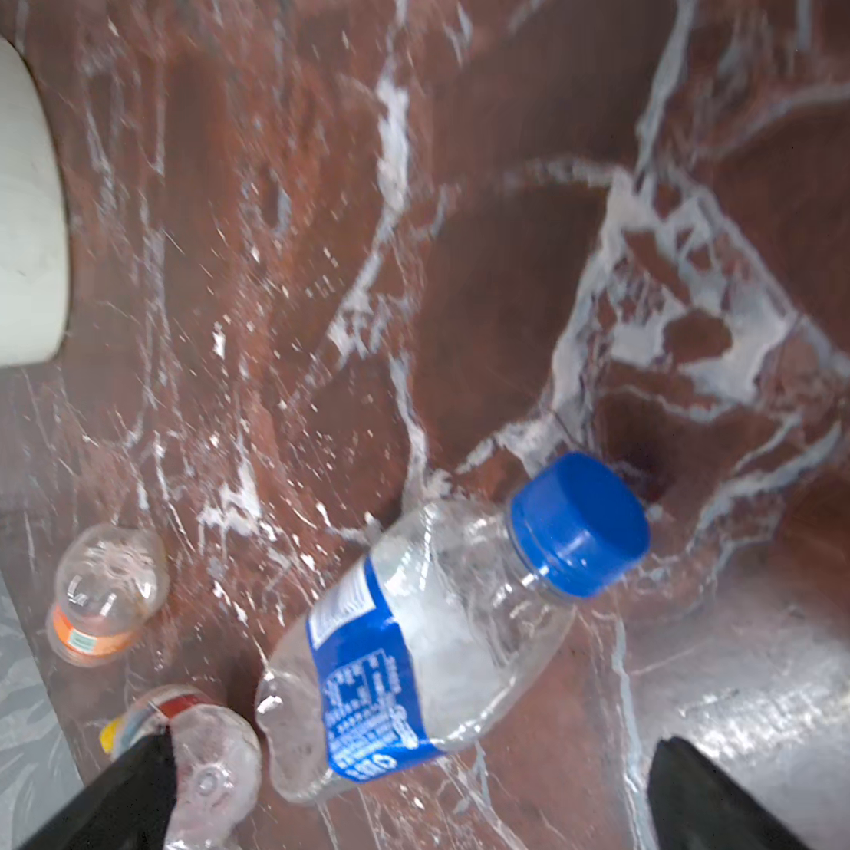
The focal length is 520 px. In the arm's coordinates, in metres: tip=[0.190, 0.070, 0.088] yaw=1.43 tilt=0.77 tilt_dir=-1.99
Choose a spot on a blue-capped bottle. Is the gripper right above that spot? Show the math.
Blue-capped bottle: at (429, 637)
Going straight down, the gripper lands at: (544, 625)
Gap right in the image: about -0.033 m
Gap up in the image: about -0.015 m
Image right, in the arm's axes = (cos(yaw), sin(yaw)) = (cos(1.43), sin(1.43)) = (0.140, 0.990)
Image up, in the arm's axes = (-sin(yaw), cos(yaw)) = (-0.990, 0.140)
Move = gap right * image right + gap up * image up = -0.033 * (0.140, 0.990) + (-0.015) * (-0.990, 0.140) = (0.010, -0.035) m
New position = tip + move = (0.190, 0.070) + (0.010, -0.035) = (0.200, 0.035) m
Length of the move = sqrt(0.010^2 + (-0.035)^2) = 0.036 m
Lined up (within 0.02 m)? 0.036 >= 0.02, so no
